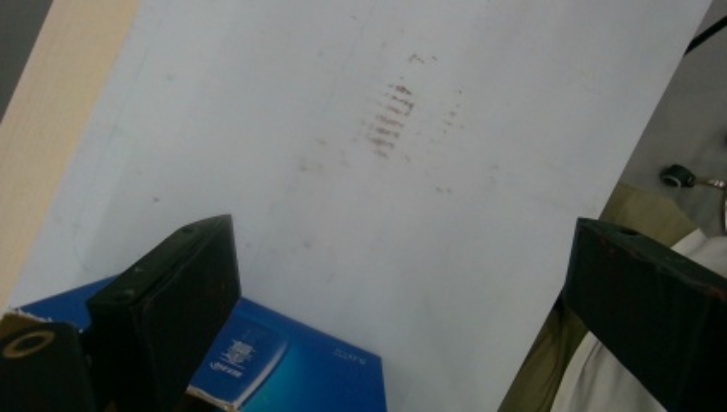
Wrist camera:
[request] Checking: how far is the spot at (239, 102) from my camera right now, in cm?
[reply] 36.7
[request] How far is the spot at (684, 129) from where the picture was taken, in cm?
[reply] 105.7
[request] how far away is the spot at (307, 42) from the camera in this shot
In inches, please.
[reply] 14.4
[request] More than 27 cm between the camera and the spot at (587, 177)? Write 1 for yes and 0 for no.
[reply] 1
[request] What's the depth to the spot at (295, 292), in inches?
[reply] 15.0
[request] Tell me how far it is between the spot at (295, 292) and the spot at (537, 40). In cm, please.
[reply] 35.1
